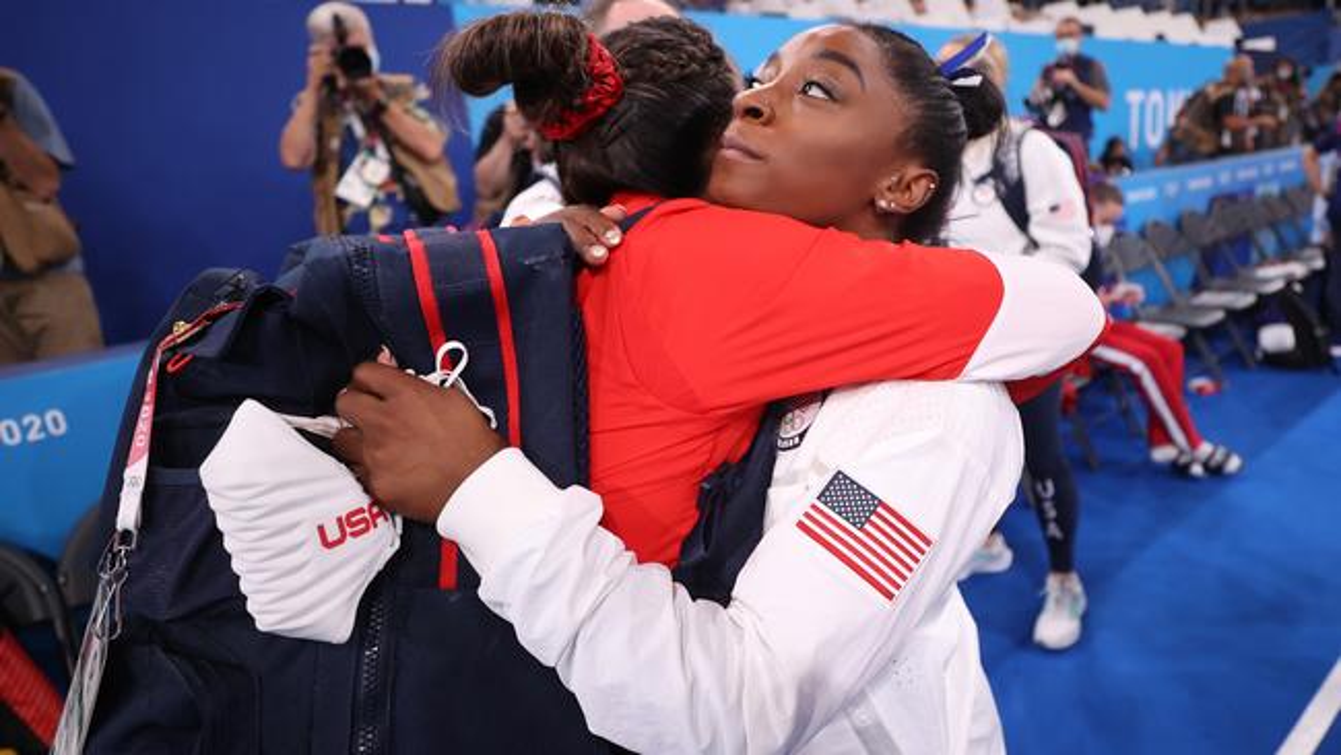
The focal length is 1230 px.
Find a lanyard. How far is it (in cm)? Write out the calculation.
Position in the image: (147, 428)
Edges: (114, 545), (221, 304)
Span in the image = sqrt((221 - 114)**2 + (545 - 304)**2) = 264 px
Physical span ~ 20.2 cm
Distance from the camera = focal length * physical span / span in the image = 1230 * 20.2 / 264 = 94.1 cm
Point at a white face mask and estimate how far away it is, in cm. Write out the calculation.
Position in the image: (296, 527)
Edges: (238, 409), (347, 638)
Span in the image = sqrt((347 - 238)**2 + (638 - 409)**2) = 254 px
Physical span ~ 18.8 cm
Distance from the camera = focal length * physical span / span in the image = 1230 * 18.8 / 254 = 91.0 cm
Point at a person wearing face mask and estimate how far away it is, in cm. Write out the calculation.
Position in the image: (1055, 232)
Edges: (997, 42), (1063, 648)
Span in the image = sqrt((1063 - 997)**2 + (648 - 42)**2) = 610 px
Physical span ~ 140.7 cm
Distance from the camera = focal length * physical span / span in the image = 1230 * 140.7 / 610 = 283.7 cm
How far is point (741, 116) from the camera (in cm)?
116.6
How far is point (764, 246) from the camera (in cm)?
99.7
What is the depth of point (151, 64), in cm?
340.7
